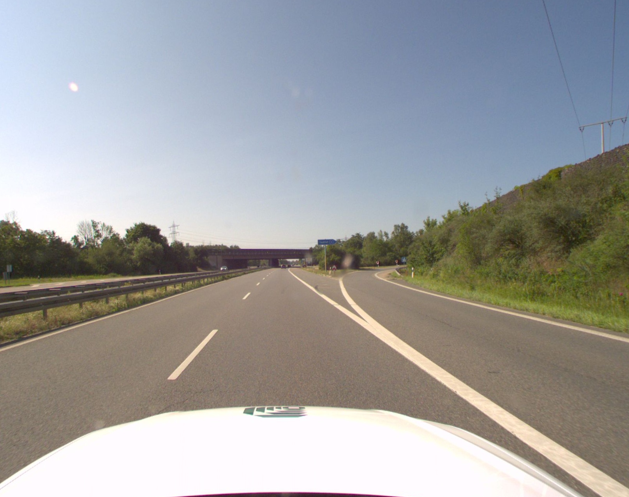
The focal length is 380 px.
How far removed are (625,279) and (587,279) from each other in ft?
5.28

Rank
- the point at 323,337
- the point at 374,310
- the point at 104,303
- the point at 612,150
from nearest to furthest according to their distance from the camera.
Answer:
the point at 323,337 → the point at 374,310 → the point at 104,303 → the point at 612,150

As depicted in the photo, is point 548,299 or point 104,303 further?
point 548,299

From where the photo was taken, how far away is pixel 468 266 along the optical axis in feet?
92.5

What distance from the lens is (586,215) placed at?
61.5 ft

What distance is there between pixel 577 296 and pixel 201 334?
14.0 meters

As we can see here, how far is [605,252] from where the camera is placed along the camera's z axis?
14.9m

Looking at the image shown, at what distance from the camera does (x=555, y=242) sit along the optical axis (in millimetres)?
18816

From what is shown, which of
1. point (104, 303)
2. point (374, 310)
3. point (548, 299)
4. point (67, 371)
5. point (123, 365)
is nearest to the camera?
point (67, 371)

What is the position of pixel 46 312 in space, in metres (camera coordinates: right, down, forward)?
(-8.50, 2.01, 10.90)

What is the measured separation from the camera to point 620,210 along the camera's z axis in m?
16.6

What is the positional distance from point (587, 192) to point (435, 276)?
1605 cm

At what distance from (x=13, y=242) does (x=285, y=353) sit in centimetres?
9047

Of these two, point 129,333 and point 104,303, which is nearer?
point 129,333

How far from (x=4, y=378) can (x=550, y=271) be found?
19517mm

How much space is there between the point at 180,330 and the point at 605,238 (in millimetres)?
14972

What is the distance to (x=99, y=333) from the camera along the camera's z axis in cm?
794

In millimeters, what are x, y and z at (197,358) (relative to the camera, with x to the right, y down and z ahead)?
(-1951, 1790, 5937)

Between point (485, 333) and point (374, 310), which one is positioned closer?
point (485, 333)

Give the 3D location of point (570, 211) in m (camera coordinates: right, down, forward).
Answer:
(11.26, -1.59, 18.63)

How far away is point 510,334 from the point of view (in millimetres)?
8440

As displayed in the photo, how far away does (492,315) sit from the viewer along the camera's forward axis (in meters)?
11.5

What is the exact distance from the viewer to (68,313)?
34.7 feet
